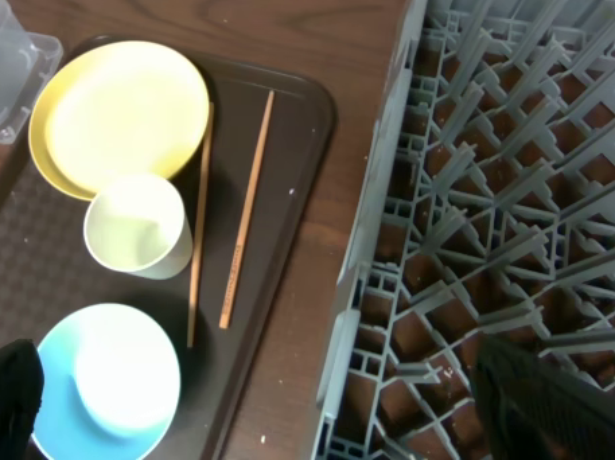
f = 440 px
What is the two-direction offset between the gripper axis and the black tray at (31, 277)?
Left: 8.0 inches, down: 5.9 inches
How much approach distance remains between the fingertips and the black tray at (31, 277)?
10.7 inches
